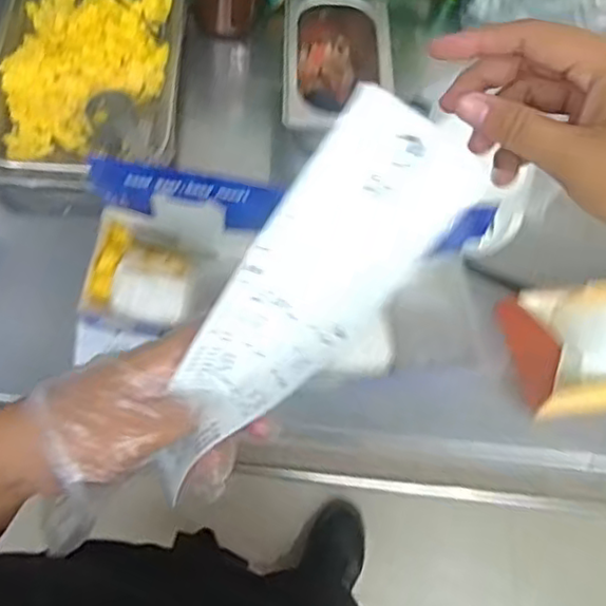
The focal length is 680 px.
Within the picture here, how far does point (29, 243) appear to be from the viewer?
3.371 feet

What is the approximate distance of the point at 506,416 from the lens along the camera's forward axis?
28.27 inches

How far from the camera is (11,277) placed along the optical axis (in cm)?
104.5

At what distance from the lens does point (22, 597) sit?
478 millimetres

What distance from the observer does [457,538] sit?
1.659 meters

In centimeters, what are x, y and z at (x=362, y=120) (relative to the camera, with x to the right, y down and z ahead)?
(2.8, -9.3, 33.8)

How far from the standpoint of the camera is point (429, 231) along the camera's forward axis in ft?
1.210

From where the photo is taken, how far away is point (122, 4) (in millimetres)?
741

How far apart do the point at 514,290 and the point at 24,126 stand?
0.532 metres

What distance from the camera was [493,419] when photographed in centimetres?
72.2

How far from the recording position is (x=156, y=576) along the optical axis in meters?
0.529

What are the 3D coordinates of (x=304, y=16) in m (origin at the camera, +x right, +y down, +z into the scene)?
(0.002, -0.331, 0.747)

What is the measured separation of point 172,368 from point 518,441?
1.461 ft

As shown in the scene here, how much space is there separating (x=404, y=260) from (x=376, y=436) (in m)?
0.394

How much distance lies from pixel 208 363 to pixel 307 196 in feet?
0.359

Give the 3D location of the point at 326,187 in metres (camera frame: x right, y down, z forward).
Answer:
(0.011, -0.062, 0.355)

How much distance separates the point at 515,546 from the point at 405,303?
1.045 meters
